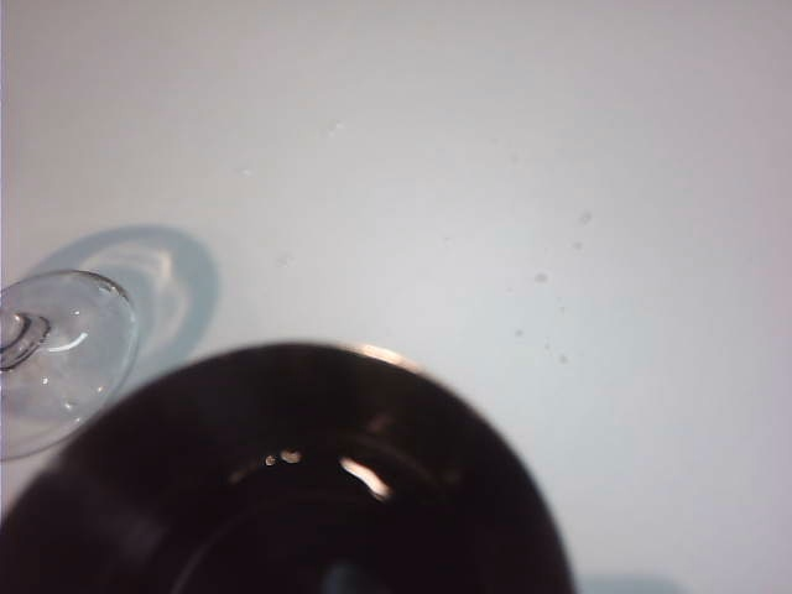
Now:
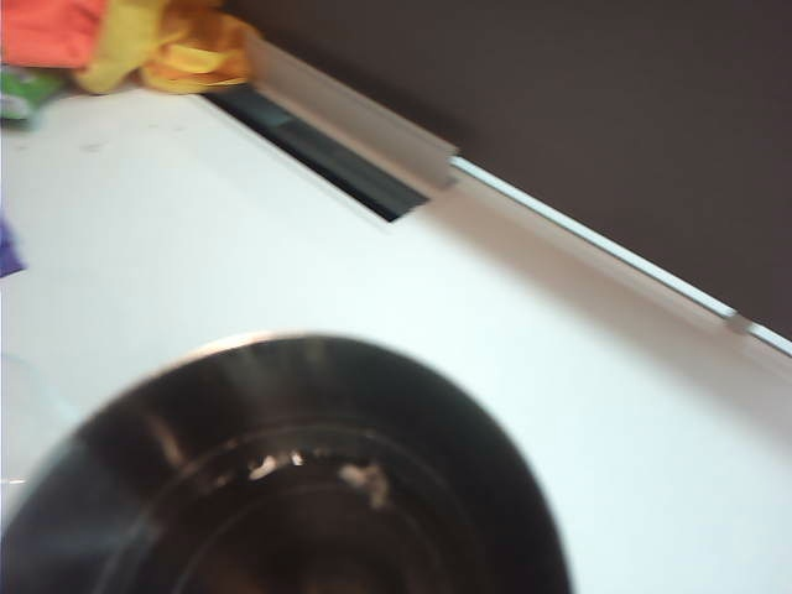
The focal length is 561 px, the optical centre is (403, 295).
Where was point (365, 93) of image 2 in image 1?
out of view
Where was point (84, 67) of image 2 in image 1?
out of view
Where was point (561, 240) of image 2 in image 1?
out of view
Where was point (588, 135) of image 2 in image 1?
out of view
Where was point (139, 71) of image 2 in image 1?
out of view
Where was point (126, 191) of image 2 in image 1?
out of view
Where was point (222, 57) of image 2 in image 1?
out of view
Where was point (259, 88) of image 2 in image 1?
out of view
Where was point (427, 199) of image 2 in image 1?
out of view
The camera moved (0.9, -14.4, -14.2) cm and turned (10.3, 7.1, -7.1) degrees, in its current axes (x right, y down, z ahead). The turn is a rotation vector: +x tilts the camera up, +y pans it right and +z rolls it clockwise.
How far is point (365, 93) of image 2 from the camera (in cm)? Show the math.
Match in image 1: out of view, so can't triangulate
Depth by eye ≈ 68.3 cm
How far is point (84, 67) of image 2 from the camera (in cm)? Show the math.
Match in image 1: out of view, so can't triangulate
Depth by eye ≈ 68.5 cm
